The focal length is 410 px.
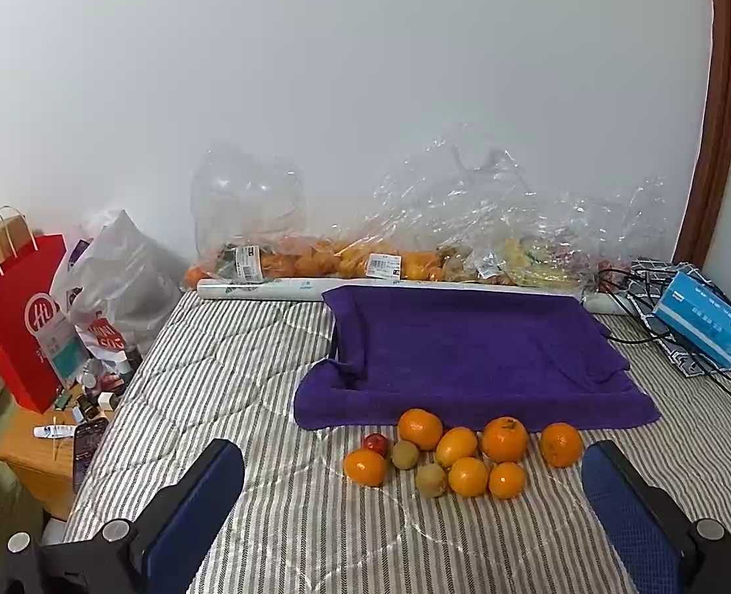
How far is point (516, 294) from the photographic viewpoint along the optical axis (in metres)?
0.54

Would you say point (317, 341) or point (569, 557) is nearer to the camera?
point (569, 557)

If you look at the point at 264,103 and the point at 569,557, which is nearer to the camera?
the point at 569,557

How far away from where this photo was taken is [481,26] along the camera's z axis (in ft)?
1.72

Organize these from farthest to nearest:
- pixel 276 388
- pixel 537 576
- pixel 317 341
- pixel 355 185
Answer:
pixel 355 185
pixel 317 341
pixel 276 388
pixel 537 576

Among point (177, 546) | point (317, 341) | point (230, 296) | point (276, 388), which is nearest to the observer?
point (177, 546)

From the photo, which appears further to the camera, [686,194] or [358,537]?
[686,194]

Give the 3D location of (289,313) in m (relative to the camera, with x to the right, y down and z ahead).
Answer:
(-0.106, 0.023, 0.562)

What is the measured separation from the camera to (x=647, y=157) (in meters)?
0.61

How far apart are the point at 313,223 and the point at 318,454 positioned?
42.2 centimetres

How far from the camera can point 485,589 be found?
23.5 cm

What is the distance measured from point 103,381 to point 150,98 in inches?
20.11

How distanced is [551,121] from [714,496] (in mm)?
612

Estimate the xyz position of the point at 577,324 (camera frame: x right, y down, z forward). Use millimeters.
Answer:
(284, 34, 492)

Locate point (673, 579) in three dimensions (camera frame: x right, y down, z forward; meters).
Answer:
(0.057, 0.054, 0.046)

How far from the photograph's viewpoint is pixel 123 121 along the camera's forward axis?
592 millimetres

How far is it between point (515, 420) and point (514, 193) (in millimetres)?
402

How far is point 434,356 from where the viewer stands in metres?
0.47

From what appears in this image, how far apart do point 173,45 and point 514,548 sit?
82.0 centimetres

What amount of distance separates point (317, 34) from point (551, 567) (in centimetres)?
73.1

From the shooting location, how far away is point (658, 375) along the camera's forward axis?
1.409 ft

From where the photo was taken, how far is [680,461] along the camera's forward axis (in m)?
0.31

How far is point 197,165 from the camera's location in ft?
2.11
